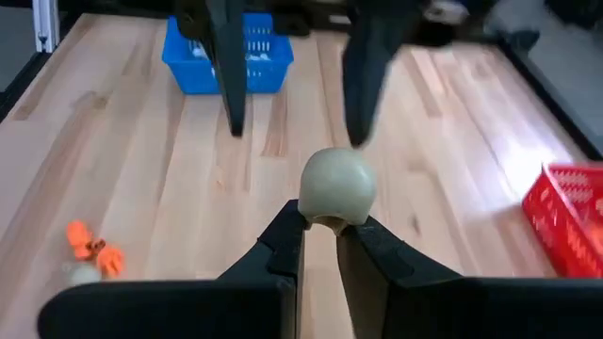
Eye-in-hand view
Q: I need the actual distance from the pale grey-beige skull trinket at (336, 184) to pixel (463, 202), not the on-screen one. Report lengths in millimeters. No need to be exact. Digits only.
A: 319
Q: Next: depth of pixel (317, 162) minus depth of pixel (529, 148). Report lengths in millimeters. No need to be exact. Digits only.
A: -330
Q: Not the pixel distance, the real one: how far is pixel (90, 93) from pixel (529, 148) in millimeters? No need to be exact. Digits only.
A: 573
